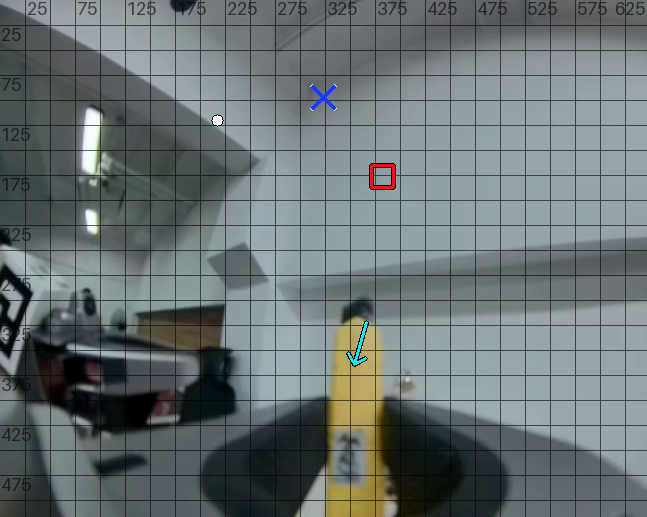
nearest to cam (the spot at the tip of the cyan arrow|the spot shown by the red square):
The spot at the tip of the cyan arrow
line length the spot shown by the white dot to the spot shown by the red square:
34 in
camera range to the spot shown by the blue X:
57 in
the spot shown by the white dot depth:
39 in
